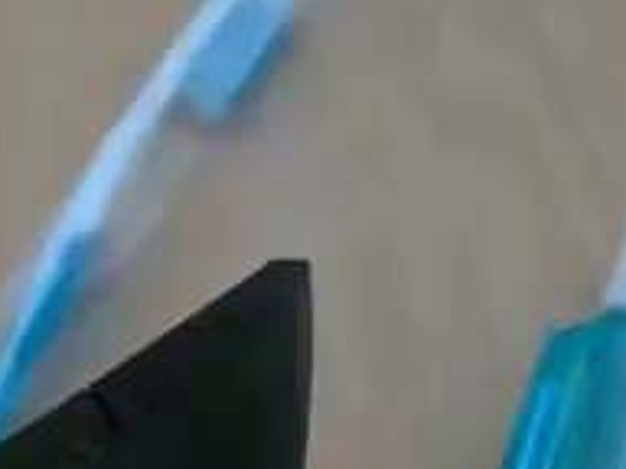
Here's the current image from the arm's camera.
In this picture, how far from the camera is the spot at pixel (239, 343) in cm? 8.5 centimetres
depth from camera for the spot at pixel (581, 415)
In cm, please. 16.5 centimetres
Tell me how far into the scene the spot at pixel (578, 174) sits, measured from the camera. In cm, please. 19.9 centimetres
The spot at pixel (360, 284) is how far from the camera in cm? 19.8 centimetres
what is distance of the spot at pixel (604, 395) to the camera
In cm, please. 16.5 centimetres
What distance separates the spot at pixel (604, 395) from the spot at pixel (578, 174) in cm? 5.0 centimetres
